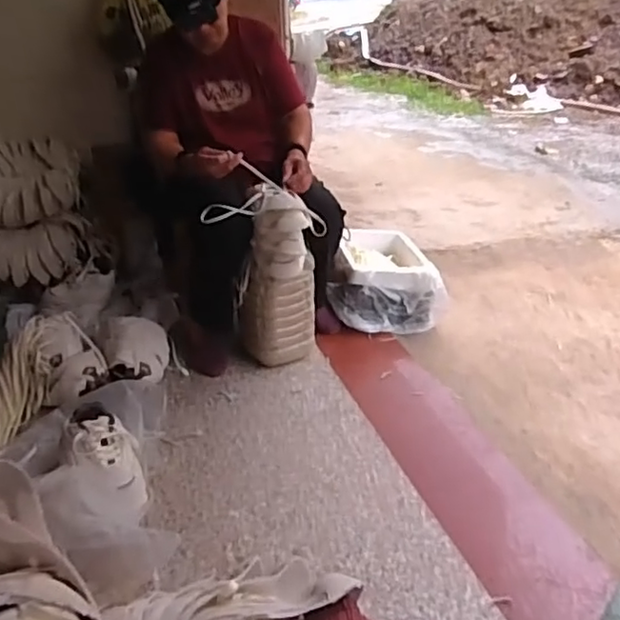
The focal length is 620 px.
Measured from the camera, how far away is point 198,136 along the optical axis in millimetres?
1550

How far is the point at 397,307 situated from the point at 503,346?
308mm

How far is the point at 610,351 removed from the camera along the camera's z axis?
1758 millimetres

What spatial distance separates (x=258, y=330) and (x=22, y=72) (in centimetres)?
137.2

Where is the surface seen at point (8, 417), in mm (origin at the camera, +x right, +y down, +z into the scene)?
(-666, 236, 1347)

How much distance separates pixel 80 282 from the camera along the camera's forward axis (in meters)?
1.686

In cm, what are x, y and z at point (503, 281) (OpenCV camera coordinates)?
(64.0, -9.8, 209.4)

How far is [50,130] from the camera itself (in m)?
2.141

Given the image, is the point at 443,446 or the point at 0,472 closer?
the point at 0,472

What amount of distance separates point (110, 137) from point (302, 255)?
1187mm

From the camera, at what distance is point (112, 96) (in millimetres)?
2187

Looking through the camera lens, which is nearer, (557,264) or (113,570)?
(113,570)

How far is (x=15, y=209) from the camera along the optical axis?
1674 mm

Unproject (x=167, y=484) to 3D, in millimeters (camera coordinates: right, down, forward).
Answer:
(-286, 346, 1243)

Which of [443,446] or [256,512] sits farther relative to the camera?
[443,446]

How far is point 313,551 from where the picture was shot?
3.690ft

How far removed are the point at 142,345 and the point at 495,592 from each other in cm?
91.9

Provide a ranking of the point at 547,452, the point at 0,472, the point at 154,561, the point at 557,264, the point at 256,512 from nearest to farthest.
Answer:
the point at 0,472
the point at 154,561
the point at 256,512
the point at 547,452
the point at 557,264

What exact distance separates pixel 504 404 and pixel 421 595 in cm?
58.2

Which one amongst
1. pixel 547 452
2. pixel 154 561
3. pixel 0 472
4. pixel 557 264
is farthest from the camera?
pixel 557 264

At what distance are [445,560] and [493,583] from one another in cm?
8.4

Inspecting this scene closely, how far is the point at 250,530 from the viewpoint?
1.152 meters

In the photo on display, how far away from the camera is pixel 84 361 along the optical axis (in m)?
1.433
